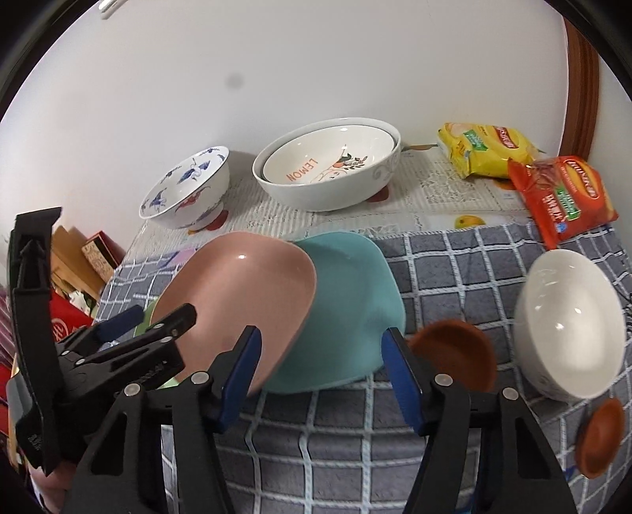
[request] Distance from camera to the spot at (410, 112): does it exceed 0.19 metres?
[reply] Yes
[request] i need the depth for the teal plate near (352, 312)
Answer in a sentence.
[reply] The teal plate near (352, 312) is at a depth of 0.210 metres.
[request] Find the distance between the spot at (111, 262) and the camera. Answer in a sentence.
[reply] Relative to the camera, the spot at (111, 262) sits at a depth of 0.576 metres.
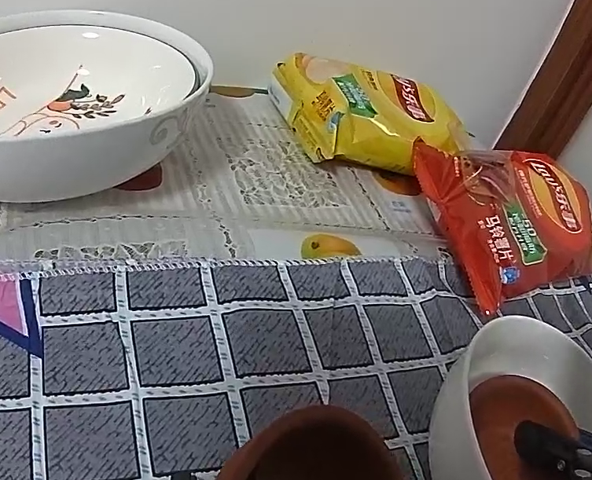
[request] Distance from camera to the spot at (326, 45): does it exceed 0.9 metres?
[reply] No
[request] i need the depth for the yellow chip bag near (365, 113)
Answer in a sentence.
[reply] The yellow chip bag near (365, 113) is at a depth of 0.342 metres.
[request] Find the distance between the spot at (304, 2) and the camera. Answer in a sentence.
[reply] Relative to the camera, the spot at (304, 2) sits at a depth of 0.395 metres.
